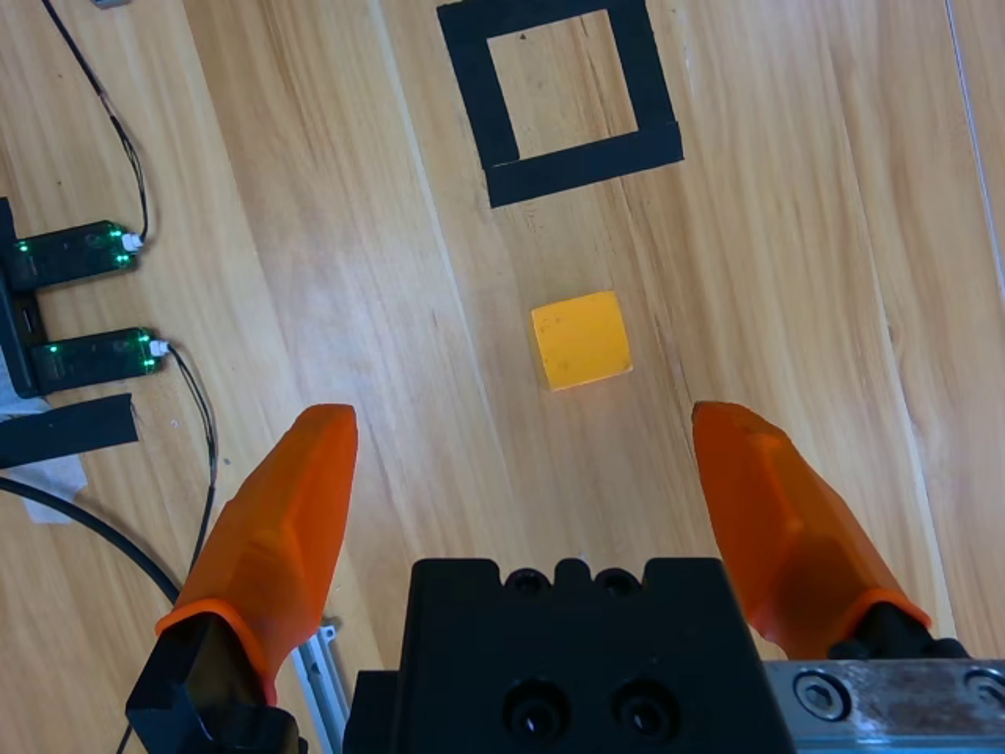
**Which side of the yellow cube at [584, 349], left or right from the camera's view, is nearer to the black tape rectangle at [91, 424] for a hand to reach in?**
left

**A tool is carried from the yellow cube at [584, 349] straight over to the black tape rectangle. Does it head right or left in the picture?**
left

